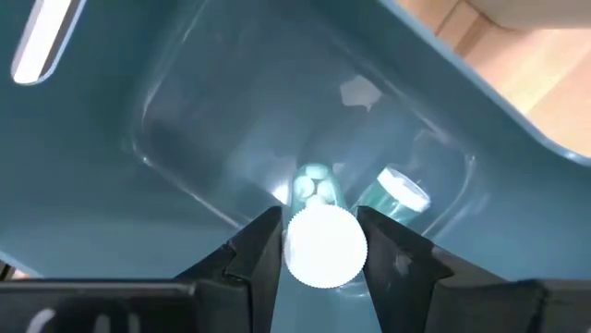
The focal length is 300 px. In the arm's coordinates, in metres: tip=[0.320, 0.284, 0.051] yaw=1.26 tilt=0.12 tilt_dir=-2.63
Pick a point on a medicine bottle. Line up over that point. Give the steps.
Medicine bottle: at (324, 244)
Where the gripper would land: (325, 220)
Gap right in the picture ≈ 0.000 m
Gap up in the picture ≈ 0.003 m
Picture right, in the arm's axes = (cos(yaw), sin(yaw)) = (cos(1.26), sin(1.26)) = (0.306, 0.952)
Picture up, in the arm's axes = (-sin(yaw), cos(yaw)) = (-0.952, 0.306)
Move = gap right · picture right + gap up · picture up = 0.000 · (0.306, 0.952) + 0.003 · (-0.952, 0.306) = (-0.003, 0.001) m
Target = tip + move = (0.320, 0.284) + (-0.003, 0.001) = (0.317, 0.285) m
Length of the move = √((-0.003)² + 0.001²) = 0.003 m
Lined up before the move (within 0.02 m)? 0.003 < 0.02, so yes
